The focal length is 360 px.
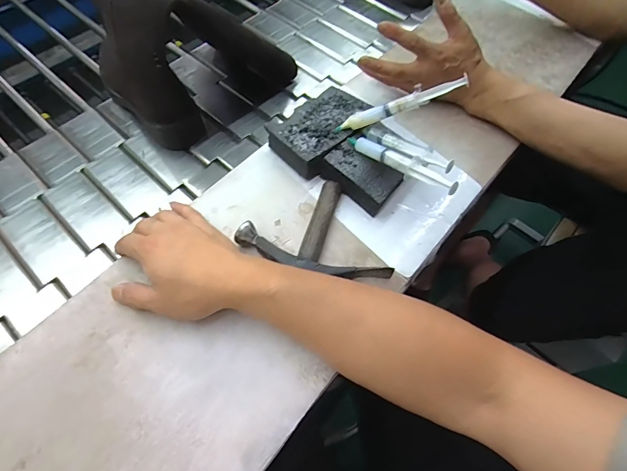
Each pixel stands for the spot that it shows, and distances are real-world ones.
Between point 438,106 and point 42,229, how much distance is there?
564 millimetres

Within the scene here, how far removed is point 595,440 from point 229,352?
28.7cm

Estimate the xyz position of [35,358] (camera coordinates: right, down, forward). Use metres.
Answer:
(-0.261, 0.115, 0.339)

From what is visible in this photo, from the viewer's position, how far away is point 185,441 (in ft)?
1.042

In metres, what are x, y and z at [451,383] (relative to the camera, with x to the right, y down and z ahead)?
(0.111, 0.119, 0.291)

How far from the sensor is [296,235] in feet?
1.357

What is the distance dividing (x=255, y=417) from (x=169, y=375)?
9.2 cm

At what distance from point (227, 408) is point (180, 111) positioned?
1.250 feet

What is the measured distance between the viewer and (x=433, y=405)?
30.3 centimetres

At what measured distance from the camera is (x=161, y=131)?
0.527 metres

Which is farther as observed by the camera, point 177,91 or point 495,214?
point 495,214

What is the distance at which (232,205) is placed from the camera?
1.416 ft

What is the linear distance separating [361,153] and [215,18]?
24.9 centimetres

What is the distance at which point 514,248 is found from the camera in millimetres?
1190

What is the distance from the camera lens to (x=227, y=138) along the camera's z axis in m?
0.557

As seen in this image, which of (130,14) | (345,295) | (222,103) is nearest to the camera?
(345,295)

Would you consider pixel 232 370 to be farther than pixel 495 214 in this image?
No

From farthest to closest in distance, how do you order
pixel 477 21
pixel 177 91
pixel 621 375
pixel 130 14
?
pixel 621 375 > pixel 477 21 > pixel 177 91 > pixel 130 14

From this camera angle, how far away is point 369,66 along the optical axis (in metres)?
0.457

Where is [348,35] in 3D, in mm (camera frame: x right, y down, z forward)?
(68, -391, 706)

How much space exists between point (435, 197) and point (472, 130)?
0.146 metres

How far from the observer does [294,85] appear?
62.3 centimetres

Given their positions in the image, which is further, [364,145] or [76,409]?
[364,145]
